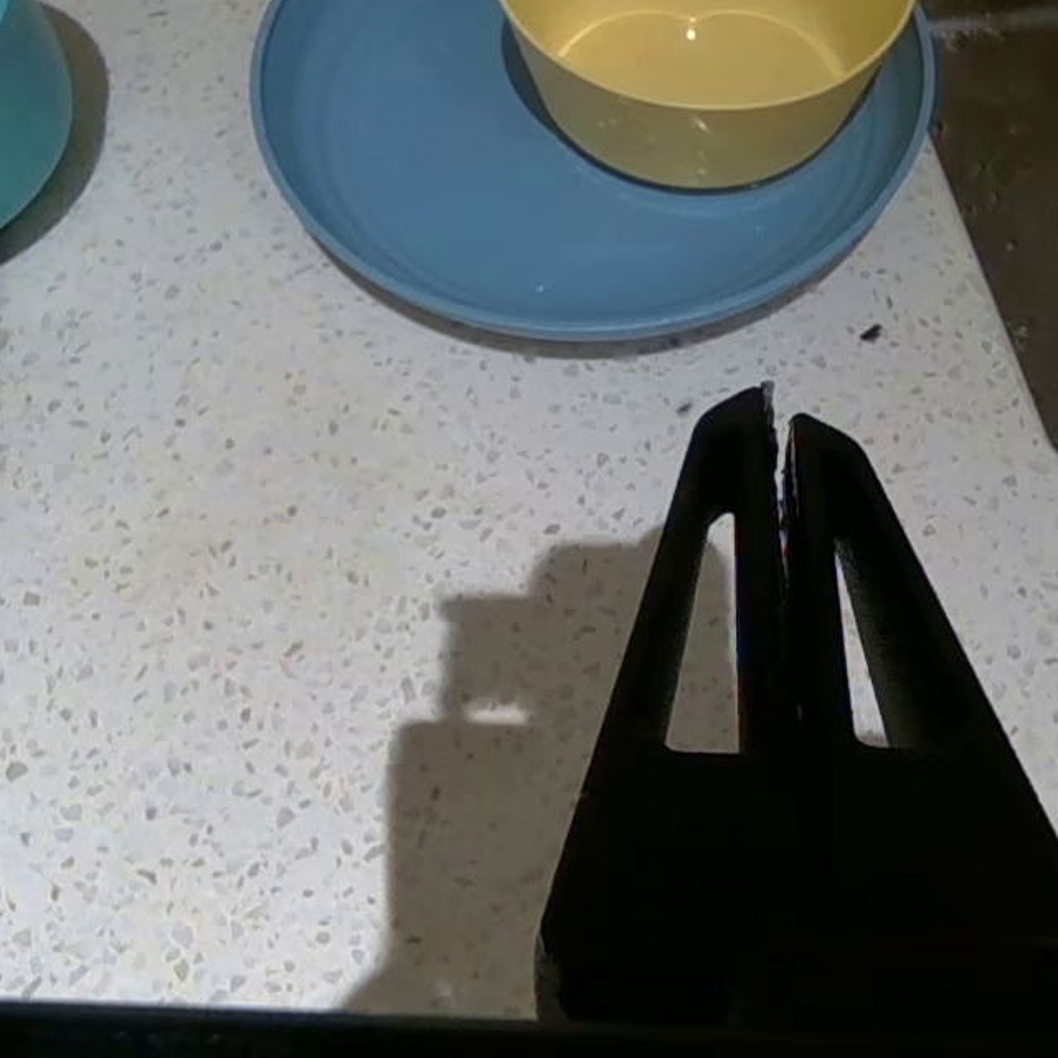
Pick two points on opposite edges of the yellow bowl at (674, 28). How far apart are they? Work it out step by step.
Real size: about 11.3 cm
Opposite edges: (514, 28), (902, 28)
Size in pixels = 902 - 514 = 388 px
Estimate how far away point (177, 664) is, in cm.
26.2
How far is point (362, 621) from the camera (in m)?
0.267
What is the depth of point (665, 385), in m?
0.297
